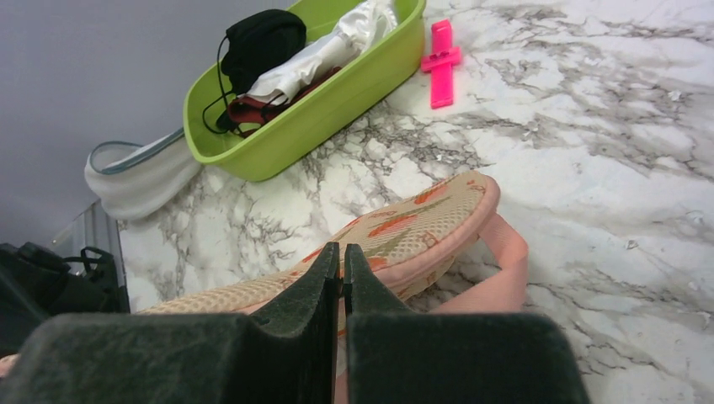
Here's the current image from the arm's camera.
closer to camera: the spot at pixel (510, 344) or the spot at pixel (654, 156)? Answer in a sentence.

The closer one is the spot at pixel (510, 344).

distance from camera to the spot at pixel (349, 151) in millimetres? Tell me briefly.

Maybe 452 mm.

From where the camera sits, does the spot at pixel (56, 175) lie nearer than the spot at pixel (573, 265)? Yes or no?

no

